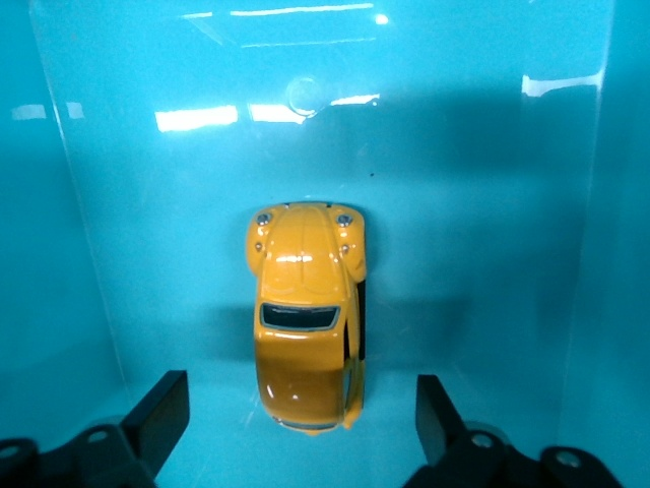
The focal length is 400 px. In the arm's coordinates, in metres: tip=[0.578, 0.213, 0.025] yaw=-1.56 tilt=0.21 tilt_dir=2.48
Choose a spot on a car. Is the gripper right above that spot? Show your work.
Car: pixel (306, 325)
Where the gripper would land: (303, 397)
Offset right in the picture ≈ 0.004 m
Offset up in the picture ≈ 0.037 m
Picture right, in the arm's axes = (cos(yaw), sin(yaw)) = (cos(-1.56), sin(-1.56)) = (0.011, -1.000)
Picture up, in the arm's axes = (-sin(yaw), cos(yaw)) = (1.000, 0.011)
Move = offset right · picture right + offset up · picture up = 0.004 · (0.011, -1.000) + 0.037 · (1.000, 0.011) = (0.037, -0.004) m
New position = tip + move = (0.578, 0.213) + (0.037, -0.004) = (0.615, 0.209) m
Distance to move = √(0.037² + (-0.004)²) = 0.037 m
Lined up (within 0.02 m)? 0.037 ≥ 0.02, so no
